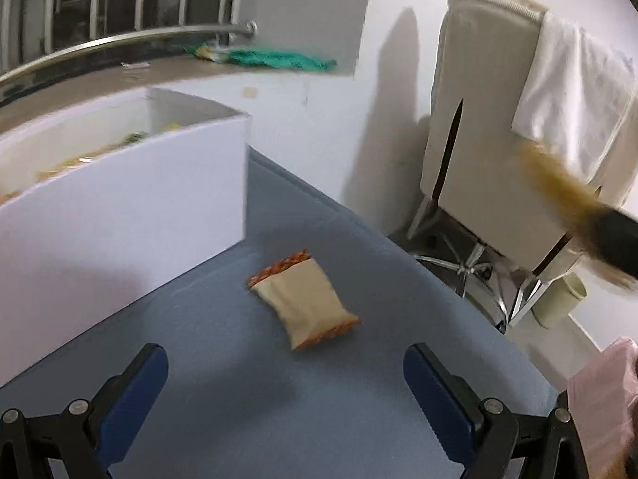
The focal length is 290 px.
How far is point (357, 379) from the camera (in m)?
0.181
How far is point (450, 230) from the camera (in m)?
1.296
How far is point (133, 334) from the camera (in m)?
0.181
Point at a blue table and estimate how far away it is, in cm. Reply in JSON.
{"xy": [275, 443], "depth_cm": 14.5}
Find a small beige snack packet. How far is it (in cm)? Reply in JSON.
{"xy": [305, 301], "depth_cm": 20.7}
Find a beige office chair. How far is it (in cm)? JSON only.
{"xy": [503, 149], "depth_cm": 43.6}
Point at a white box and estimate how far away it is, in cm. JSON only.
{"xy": [107, 201], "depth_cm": 14.1}
